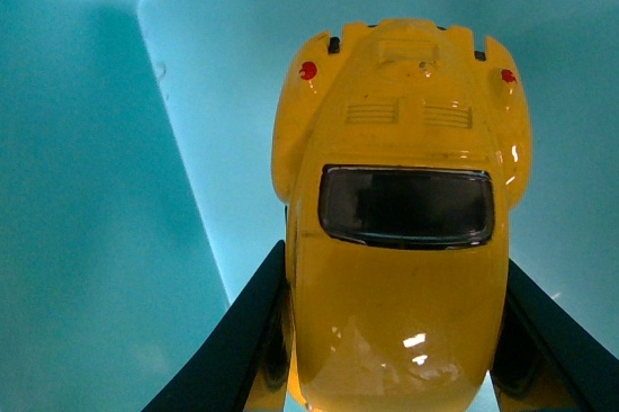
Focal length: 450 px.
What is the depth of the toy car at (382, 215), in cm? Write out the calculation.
Real size ~ 3.5 cm
Endpoints: (287, 215), (507, 215)
Apparent size = 507 - 287 = 220 px
Depth = focal length * real size / apparent size = 450 * 3.5 / 220 = 7.2 cm
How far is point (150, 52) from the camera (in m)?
0.185
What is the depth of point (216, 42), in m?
0.186
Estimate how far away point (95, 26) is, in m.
0.159
